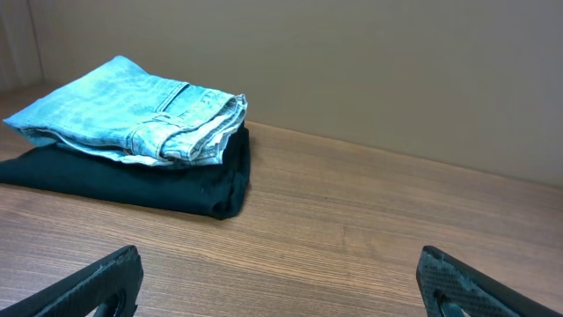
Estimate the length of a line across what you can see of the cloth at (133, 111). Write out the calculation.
Actual span: about 25.3 cm
Endpoints: (48, 95), (234, 131)
Span in pixels = sqrt((234 - 48)^2 + (131 - 95)^2) = 189 px
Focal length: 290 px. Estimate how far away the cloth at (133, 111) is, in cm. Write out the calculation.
Distance from the camera = focal length * actual span / span in pixels = 290 * 25.3 / 189 = 38.8 cm
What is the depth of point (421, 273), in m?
0.093
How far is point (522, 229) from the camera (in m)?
0.466
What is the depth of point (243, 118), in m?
0.447
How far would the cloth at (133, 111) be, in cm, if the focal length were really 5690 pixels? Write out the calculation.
Distance from the camera = focal length * actual span / span in pixels = 5690 * 25.3 / 189 = 761.7 cm
